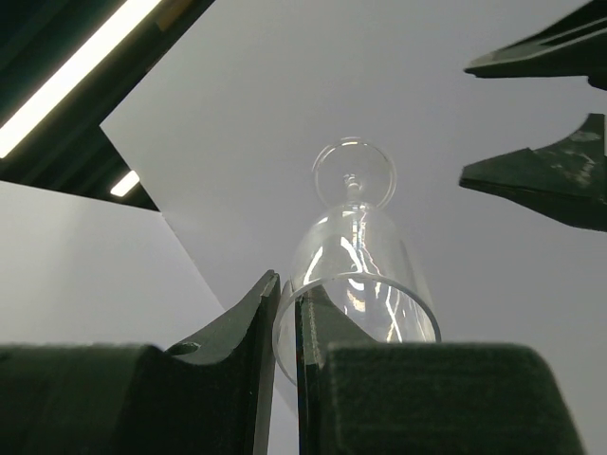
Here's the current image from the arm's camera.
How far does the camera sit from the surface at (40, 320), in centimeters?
40 centimeters
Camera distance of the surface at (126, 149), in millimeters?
867 millimeters
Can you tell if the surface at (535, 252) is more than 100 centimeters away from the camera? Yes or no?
no
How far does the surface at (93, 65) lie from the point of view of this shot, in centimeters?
181 centimeters
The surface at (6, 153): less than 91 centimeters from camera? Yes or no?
no
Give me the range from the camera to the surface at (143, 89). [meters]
0.87 meters
